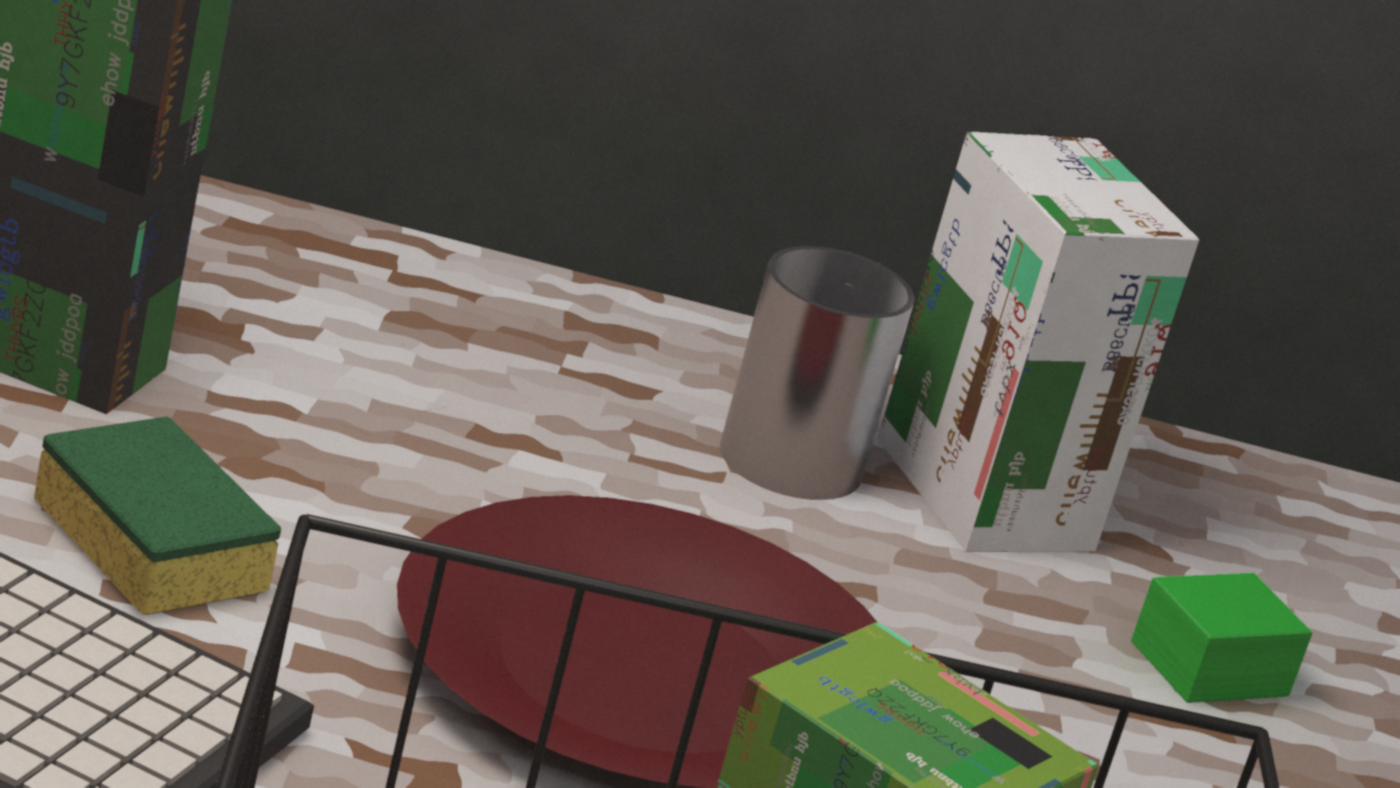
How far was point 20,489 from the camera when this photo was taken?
1.336 metres

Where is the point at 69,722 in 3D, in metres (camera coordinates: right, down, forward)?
(-0.223, 0.116, 1.174)

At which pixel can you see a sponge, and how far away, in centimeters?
(156, 514), 128.4 centimeters

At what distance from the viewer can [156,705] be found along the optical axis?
1.196 metres

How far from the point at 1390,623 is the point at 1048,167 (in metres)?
0.263

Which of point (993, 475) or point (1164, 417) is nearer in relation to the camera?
point (993, 475)

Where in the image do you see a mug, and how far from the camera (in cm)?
(815, 372), 145.2 cm

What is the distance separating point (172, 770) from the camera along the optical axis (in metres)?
1.163

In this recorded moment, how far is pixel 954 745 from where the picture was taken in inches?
39.70

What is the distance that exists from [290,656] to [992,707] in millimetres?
347

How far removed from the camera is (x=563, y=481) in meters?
1.445

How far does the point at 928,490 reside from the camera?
1503 millimetres

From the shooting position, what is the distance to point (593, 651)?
1.321 m

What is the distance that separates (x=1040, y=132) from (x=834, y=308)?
298 mm

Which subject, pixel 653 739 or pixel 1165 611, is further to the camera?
pixel 1165 611

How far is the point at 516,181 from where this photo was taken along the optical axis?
180.4 cm

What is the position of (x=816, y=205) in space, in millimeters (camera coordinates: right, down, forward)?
(63, -102, 1793)

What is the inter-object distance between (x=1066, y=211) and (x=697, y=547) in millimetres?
214

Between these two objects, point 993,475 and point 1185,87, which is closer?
point 993,475
